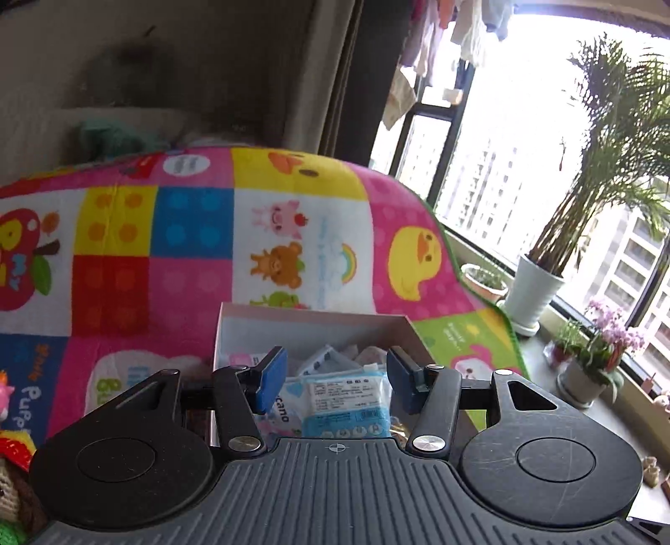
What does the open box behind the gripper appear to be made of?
The open box appears to be made of cardboard.
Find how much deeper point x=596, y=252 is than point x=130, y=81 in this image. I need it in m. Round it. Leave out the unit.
0.70
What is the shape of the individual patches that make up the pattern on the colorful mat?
Square
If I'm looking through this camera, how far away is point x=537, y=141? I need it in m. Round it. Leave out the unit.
1.71
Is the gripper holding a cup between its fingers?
No, it is not.
